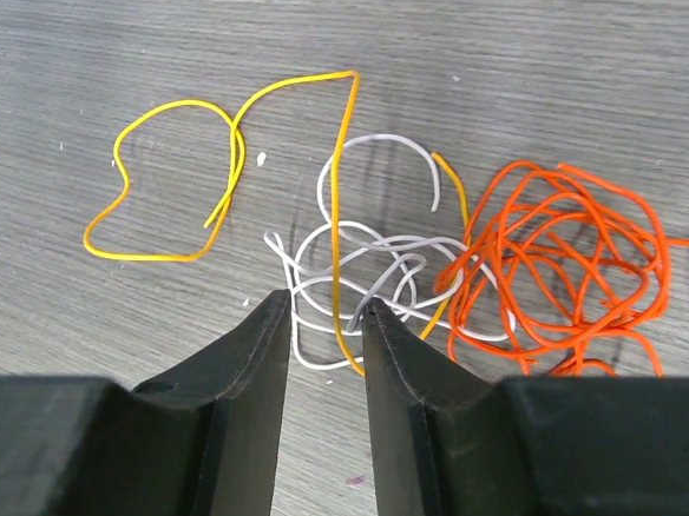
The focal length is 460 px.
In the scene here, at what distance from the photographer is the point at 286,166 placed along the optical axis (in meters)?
0.186

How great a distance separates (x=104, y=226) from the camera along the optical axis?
0.726 feet

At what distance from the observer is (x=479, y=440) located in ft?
0.138

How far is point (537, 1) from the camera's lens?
150 mm

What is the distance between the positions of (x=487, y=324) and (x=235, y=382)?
0.371 ft

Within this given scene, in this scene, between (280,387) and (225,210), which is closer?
(280,387)

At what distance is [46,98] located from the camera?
0.225 m

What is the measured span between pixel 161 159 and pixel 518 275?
158 mm

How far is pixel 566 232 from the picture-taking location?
0.510 ft

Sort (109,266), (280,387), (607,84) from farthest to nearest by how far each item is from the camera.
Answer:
(109,266)
(607,84)
(280,387)

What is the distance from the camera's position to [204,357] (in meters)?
0.092

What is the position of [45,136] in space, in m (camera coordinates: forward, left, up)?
(0.227, 0.152, 0.062)

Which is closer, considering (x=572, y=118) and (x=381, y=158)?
(x=572, y=118)

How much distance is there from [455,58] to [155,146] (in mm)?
134

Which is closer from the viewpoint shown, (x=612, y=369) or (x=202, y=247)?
(x=612, y=369)

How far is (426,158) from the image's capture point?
167 mm

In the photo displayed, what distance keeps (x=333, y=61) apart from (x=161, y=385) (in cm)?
14.1

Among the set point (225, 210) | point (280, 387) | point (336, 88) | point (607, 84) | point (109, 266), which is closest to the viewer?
point (280, 387)

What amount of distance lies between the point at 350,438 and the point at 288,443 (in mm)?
30

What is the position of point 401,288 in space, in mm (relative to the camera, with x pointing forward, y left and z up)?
(176, -22, -11)

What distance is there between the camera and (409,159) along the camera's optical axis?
0.557 ft

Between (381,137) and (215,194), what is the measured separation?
77 mm

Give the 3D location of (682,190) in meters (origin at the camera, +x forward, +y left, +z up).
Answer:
(0.144, -0.104, 0.021)
